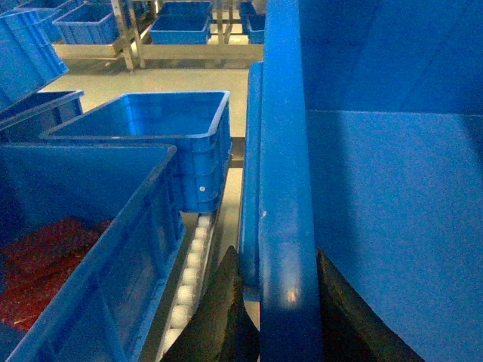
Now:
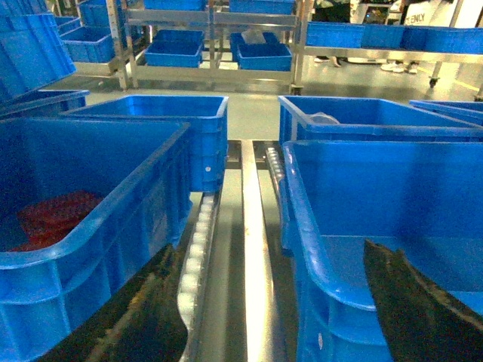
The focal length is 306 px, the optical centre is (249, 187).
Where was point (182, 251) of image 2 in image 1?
[173, 289]
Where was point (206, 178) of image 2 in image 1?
[201, 198]
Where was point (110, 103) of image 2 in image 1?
[103, 108]
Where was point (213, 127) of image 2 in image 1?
[205, 146]
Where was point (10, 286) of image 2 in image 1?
out of view
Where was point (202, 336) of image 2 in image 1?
out of view
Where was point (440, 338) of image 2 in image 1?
on the gripper
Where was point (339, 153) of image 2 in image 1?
hidden
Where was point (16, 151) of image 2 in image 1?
out of view
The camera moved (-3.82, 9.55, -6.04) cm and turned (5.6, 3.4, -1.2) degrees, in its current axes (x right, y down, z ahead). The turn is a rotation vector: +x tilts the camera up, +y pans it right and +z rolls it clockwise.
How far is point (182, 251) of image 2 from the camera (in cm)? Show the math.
Same point in image 1: (173, 289)
Lens distortion: small
With the camera's turn undone = (173, 289) rotated by (-5.6, -3.4, 1.2) degrees = (147, 324)
Shift in y = 324 - 251 = 73 px
Pixels from centre = 324 - 187 = 137 px
Depth = (focal length * move down - pixels from centre * move ahead) / shift = (306 * 9.55 - 137 * (-6.04)) / 73 = (2922.3 - (-827.48)) / 73 = 3749.78 / 73 = 51.4 cm
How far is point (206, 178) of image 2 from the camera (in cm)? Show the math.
Same point in image 1: (201, 198)
Lens distortion: small
With the camera's turn undone = (201, 198) rotated by (-5.6, -3.4, 1.2) degrees = (181, 227)
Shift in y = 227 - 178 = 49 px
Pixels from centre = 227 - 187 = 40 px
Depth = (focal length * move down - pixels from centre * move ahead) / shift = (306 * 9.55 - 40 * (-6.04)) / 49 = (2922.3 - (-241.6)) / 49 = 3163.9 / 49 = 64.6 cm
